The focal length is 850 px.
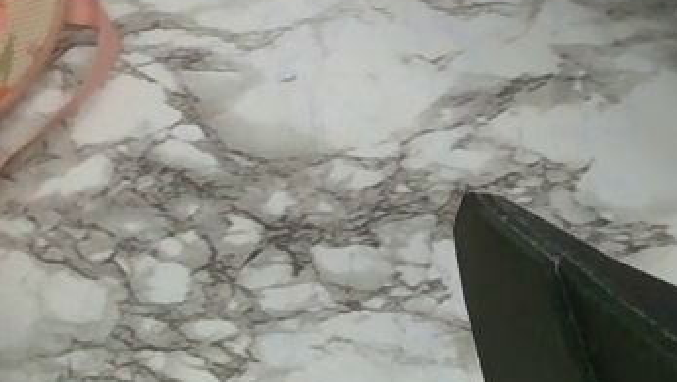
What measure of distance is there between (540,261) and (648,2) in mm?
438

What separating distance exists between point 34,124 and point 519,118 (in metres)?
0.26

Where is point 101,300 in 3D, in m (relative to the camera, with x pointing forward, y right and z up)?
(0.406, -0.115, -0.053)

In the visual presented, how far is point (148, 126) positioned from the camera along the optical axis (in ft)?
1.45

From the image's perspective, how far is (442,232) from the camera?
43.9 centimetres

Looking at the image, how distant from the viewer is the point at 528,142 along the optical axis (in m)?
0.46

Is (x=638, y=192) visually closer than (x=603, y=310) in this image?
No

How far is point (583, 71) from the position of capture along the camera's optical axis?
1.589ft

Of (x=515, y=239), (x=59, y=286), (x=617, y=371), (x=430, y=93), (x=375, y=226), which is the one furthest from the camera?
(x=430, y=93)

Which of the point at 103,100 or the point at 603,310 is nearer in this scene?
the point at 603,310

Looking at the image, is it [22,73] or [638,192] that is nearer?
[22,73]

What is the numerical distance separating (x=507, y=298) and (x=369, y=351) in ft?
0.95

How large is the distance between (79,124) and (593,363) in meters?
0.38

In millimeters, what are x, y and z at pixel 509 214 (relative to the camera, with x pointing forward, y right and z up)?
(134, 25, -3)

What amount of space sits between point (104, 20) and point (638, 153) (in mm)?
295

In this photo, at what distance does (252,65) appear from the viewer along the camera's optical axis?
0.46 m

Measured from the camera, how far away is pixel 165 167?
1.429ft

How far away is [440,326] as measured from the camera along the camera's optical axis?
1.378ft

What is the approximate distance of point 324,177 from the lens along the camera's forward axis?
1.452 ft

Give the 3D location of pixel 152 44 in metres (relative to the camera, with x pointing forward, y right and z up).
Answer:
(0.462, -0.104, 0.082)

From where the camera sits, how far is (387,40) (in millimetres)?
480

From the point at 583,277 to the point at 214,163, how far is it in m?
0.35

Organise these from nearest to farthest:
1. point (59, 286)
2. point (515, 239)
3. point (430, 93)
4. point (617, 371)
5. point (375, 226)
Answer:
point (617, 371) < point (515, 239) < point (59, 286) < point (375, 226) < point (430, 93)
